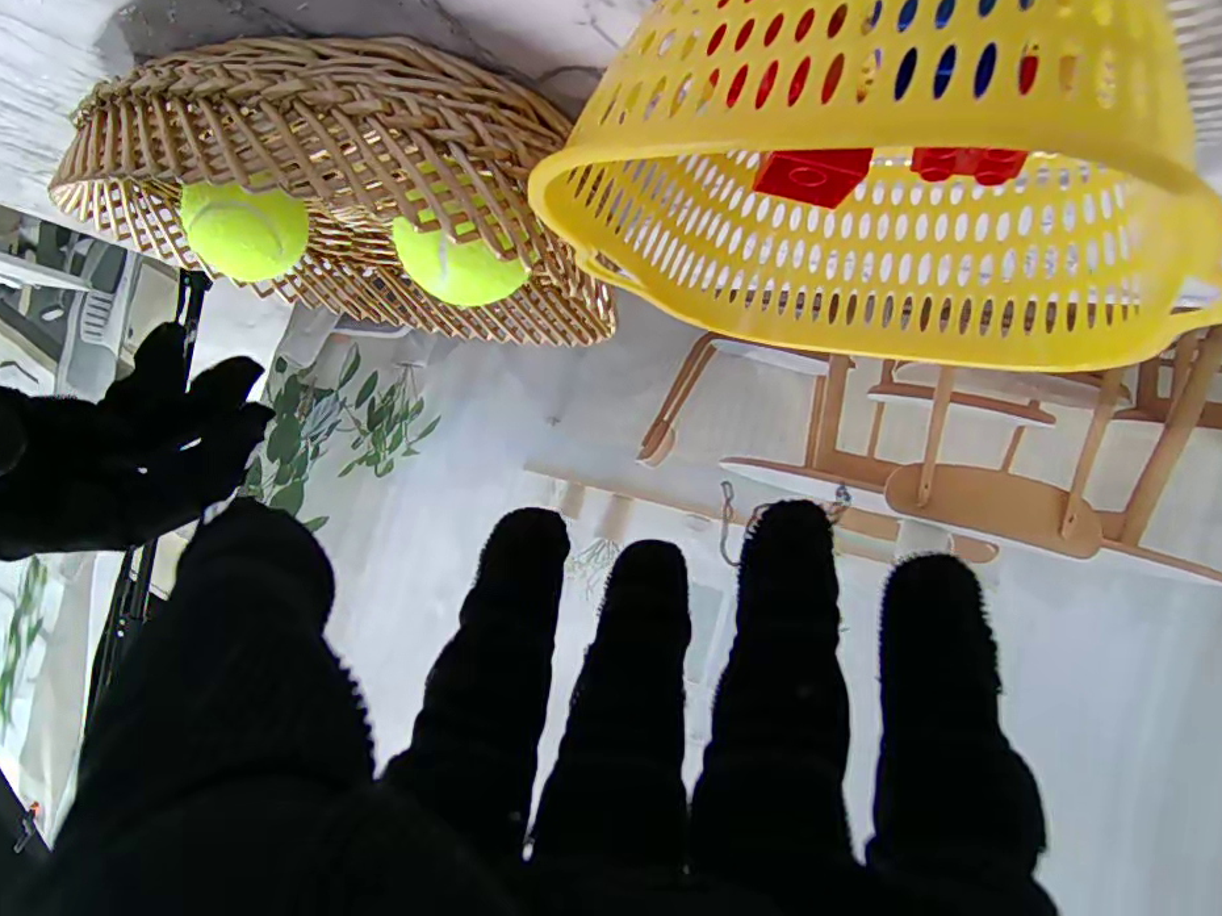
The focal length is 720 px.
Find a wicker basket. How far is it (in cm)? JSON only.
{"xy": [360, 122], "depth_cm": 24.5}
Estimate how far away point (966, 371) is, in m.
0.652
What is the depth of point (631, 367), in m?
0.797
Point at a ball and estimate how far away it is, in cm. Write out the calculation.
Location: (460, 274)
Edge pixels: (395, 252), (518, 287)
Span in pixels = √((518 - 395)² + (287 - 252)²) = 128 px
Real span ≈ 5.4 cm
Depth = focal length · real span / span in pixels = 720 · 5.4 / 128 = 30.4 cm
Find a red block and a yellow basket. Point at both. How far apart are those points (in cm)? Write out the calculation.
Red block: at (816, 178), depth ≈ 24.2 cm
Yellow basket: at (1020, 276), depth ≈ 24.6 cm
Gap in the image plane ≈ 7.9 cm
Depth gap = 24.6 - 24.2 = 0.4 cm
Straight-line distance = √(gap in the image plane² + depth gap²) = √(7.9² + 0.4²) = 7.9 cm
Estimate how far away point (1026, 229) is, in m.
0.243
